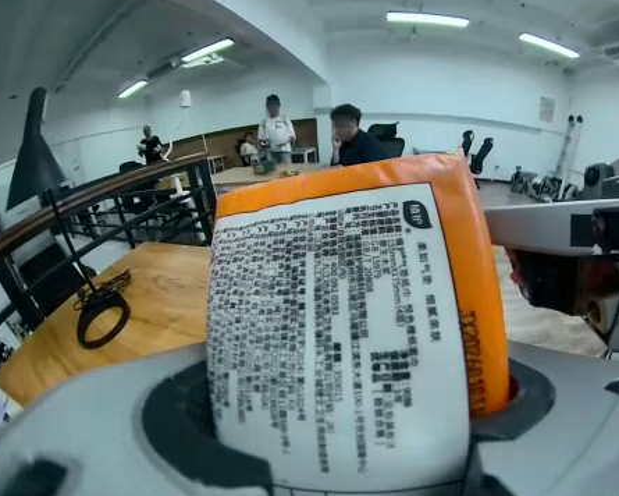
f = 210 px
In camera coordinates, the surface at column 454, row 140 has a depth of three hundred forty-three centimetres.
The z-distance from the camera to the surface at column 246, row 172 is one hundred ninety-two centimetres.
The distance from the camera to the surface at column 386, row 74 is three hundred nineteen centimetres.
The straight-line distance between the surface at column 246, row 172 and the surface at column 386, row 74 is three hundred sixty-two centimetres.
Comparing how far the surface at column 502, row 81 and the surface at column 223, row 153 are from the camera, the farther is the surface at column 223, row 153.
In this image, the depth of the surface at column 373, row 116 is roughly three hundred seventy-three centimetres.
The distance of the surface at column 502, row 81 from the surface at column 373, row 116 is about three hundred centimetres.
